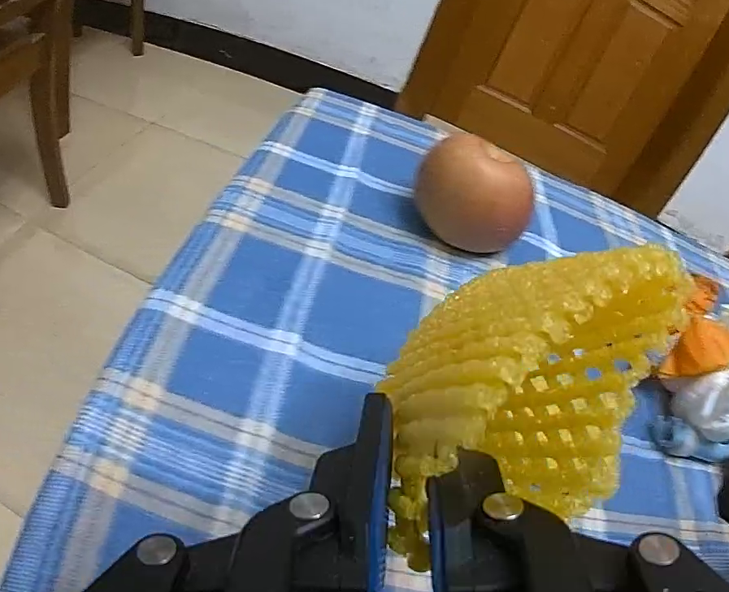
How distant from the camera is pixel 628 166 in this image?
164.7cm

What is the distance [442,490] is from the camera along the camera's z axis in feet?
0.280

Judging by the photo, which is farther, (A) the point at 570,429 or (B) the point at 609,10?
(B) the point at 609,10

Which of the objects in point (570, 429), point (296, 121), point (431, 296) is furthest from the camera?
point (296, 121)

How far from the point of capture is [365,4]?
135.2cm

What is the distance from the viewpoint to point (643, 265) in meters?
0.106

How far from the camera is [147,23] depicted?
153.7 cm

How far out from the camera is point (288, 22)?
144.6cm

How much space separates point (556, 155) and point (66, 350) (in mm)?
1683

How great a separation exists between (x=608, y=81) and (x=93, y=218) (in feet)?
5.368

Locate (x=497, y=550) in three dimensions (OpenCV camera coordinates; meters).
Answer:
(0.021, 0.042, 0.072)

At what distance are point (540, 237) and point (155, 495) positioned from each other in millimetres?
295

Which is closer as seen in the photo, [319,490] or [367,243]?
[319,490]

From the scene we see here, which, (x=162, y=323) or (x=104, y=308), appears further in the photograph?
(x=104, y=308)

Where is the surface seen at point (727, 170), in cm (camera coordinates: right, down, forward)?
(122.0, -42.5, 132.5)

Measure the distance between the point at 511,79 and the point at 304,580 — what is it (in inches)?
71.13

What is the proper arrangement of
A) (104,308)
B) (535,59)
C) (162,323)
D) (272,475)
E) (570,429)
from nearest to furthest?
(570,429) → (272,475) → (162,323) → (104,308) → (535,59)

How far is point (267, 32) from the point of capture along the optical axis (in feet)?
4.882

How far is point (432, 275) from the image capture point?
0.278 m

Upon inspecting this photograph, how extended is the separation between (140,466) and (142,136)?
1277 millimetres

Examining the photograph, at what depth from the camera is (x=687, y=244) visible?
1.390ft

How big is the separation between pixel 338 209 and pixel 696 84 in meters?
1.643

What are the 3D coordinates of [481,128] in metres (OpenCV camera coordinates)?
(0.428, -0.624, 1.750)
